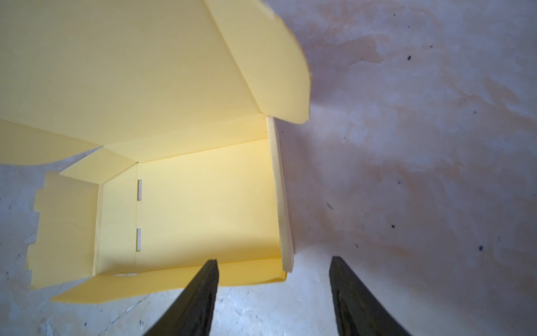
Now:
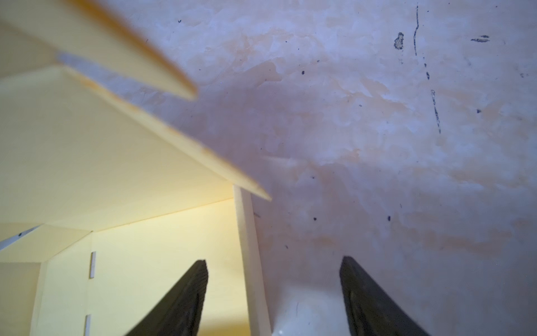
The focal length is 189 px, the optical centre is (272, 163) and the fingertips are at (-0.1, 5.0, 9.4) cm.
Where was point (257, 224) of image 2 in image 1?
[326, 215]
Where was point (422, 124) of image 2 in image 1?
out of view
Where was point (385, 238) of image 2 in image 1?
[471, 267]
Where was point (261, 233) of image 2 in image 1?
[331, 226]
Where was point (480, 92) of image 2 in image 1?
out of view
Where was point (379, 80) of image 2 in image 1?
[507, 85]
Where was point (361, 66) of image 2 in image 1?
[488, 63]
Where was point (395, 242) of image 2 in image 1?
[481, 275]
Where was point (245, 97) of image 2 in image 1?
[335, 75]
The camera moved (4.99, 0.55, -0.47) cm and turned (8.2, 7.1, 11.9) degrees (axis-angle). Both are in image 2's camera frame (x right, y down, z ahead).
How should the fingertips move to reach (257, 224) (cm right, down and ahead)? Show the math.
Same point in image 1: (326, 215)
Lens distortion: small
Corrected for the turn = (326, 215) rotated by (-8.2, -7.1, -11.9) degrees = (316, 233)
Shift in x = 316 - 257 = 59 px
Pixels from centre = 316 - 272 = 44 px
Depth = (focal length × move right - pixels from centre × move ahead) / shift = (189 × 4.99 - 44 × (-0.47)) / 59 = (943.11 - (-20.68)) / 59 = 963.79 / 59 = 16.3 cm
Right of the camera ≈ -1.2 cm
Down from the camera ≈ 4.9 cm
From the fingertips = (right, down, depth) - fingertips = (-1.2, 4.9, 16.3) - (-0.1, 5.0, 9.4) = (-1.1, -0.1, 6.9) cm
Between the fingers? no
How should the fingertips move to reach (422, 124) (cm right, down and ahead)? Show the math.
Same point in image 1: out of view, so can't triangulate
Depth ≈ 17.0 cm
Right of the camera ≈ 13.6 cm
Down from the camera ≈ -3.3 cm
From the fingertips = (right, down, depth) - fingertips = (13.6, -3.3, 17.0) - (-0.1, 5.0, 9.4) = (13.7, -8.3, 7.6) cm
Between the fingers? no
